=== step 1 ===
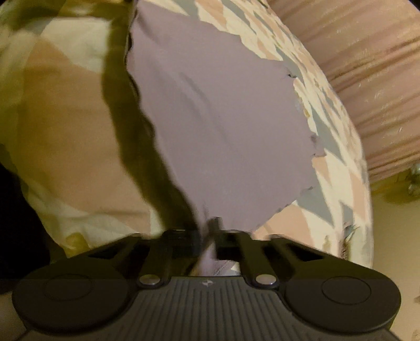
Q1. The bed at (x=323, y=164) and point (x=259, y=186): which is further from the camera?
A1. bed at (x=323, y=164)

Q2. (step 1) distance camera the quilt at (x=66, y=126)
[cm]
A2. 11.3

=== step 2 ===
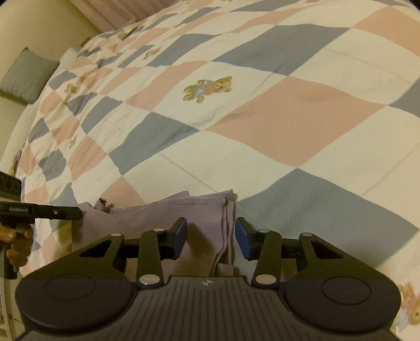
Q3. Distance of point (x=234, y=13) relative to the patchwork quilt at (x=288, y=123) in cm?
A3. 40.9

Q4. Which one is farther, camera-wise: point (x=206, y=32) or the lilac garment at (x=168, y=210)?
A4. point (x=206, y=32)

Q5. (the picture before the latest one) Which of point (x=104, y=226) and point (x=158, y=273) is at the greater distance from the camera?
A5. point (x=104, y=226)

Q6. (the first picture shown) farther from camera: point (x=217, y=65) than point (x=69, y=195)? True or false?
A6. true

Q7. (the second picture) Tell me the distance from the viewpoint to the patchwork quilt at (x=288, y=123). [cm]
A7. 19.5

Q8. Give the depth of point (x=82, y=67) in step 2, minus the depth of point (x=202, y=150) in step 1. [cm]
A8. 51.2

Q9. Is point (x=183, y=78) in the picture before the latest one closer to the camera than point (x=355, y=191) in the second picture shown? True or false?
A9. false

